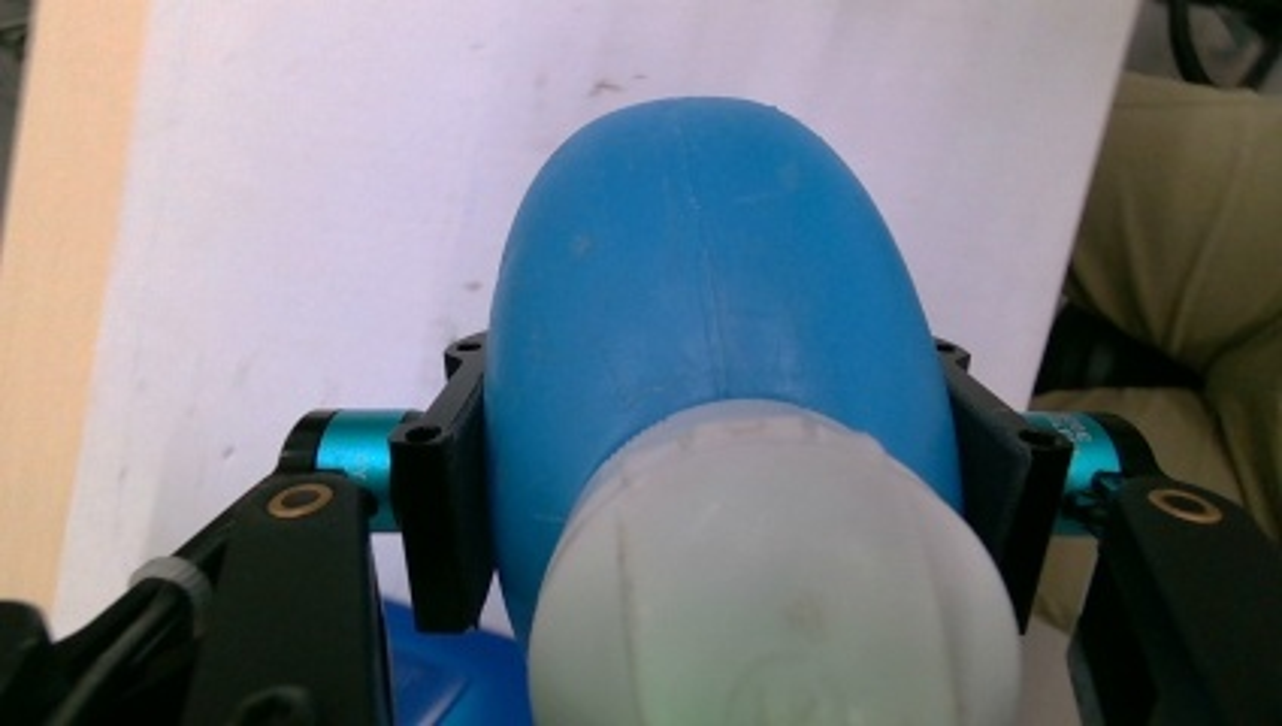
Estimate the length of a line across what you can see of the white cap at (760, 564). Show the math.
Real size: about 4.0 cm
Endpoints: (551, 564), (990, 564)
Size in the image = 990 - 551 = 439 px
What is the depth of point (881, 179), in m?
0.319
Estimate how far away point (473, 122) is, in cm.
34.1
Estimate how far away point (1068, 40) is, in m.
0.305
